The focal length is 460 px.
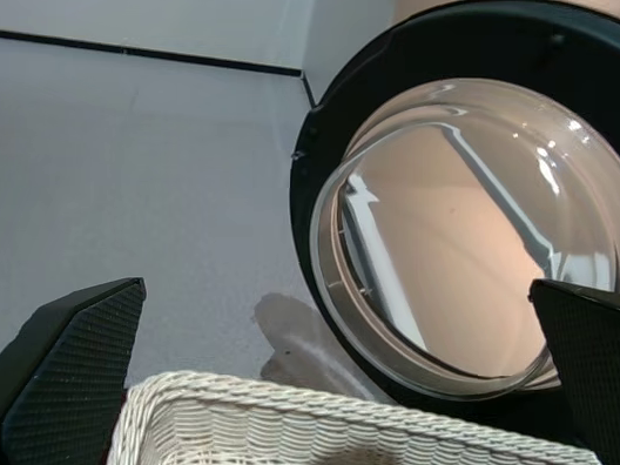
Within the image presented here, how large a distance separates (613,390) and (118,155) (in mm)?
1122

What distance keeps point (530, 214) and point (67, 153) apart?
99.8 centimetres

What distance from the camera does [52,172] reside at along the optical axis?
96.9 centimetres

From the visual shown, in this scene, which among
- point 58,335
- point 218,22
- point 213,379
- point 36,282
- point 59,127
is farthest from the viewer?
point 218,22

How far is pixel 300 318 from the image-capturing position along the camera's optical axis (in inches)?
32.21

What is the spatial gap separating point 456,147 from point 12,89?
1.261 meters

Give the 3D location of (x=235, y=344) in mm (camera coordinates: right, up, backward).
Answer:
(-120, -182, -744)

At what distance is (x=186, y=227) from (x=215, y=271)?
0.134 metres

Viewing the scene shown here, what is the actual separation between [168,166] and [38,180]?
27.6 cm

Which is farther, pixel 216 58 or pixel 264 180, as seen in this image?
pixel 216 58

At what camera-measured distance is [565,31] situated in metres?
0.304

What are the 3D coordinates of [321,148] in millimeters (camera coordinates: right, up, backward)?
(12, 89, -500)

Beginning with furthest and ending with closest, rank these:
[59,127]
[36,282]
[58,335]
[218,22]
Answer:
[218,22] > [59,127] > [36,282] > [58,335]

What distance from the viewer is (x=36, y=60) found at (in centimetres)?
136.4

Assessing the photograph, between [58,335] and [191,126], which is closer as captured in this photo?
[58,335]

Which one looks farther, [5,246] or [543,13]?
[5,246]

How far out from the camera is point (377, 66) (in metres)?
0.416

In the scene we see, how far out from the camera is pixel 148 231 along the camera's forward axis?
893 millimetres

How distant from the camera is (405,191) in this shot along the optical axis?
0.406 metres

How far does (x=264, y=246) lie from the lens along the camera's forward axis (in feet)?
3.085

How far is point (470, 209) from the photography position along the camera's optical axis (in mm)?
375

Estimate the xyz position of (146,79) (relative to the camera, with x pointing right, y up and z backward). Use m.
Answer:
(-0.500, 0.470, -1.415)

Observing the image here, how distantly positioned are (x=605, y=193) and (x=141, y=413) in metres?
0.331
